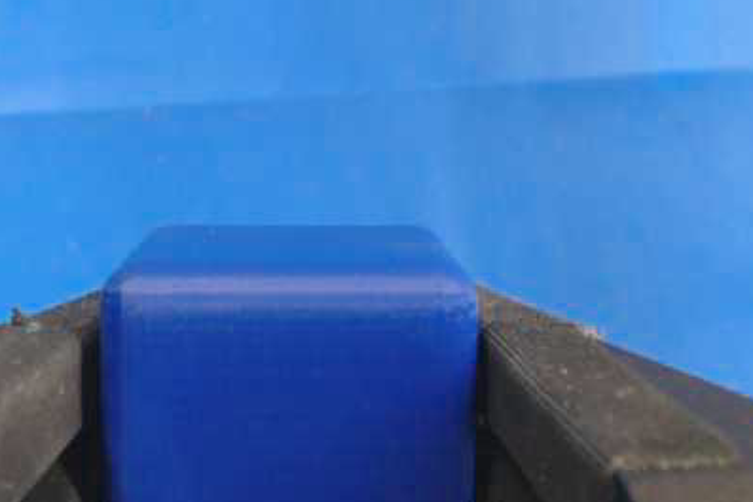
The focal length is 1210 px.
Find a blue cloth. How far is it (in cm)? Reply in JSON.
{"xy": [296, 6], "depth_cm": 36.3}
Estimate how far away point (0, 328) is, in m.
0.138
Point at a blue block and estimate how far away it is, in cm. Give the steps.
Pixel: (287, 417)
Endpoints: (103, 421), (473, 421)
Apparent size = 473 - 103 = 370 px
Physical size ≈ 4.1 cm
Depth = focal length × physical size / apparent size = 1210 × 4.1 / 370 = 13.4 cm
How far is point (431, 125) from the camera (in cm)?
36.6
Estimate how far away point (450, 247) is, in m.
0.367
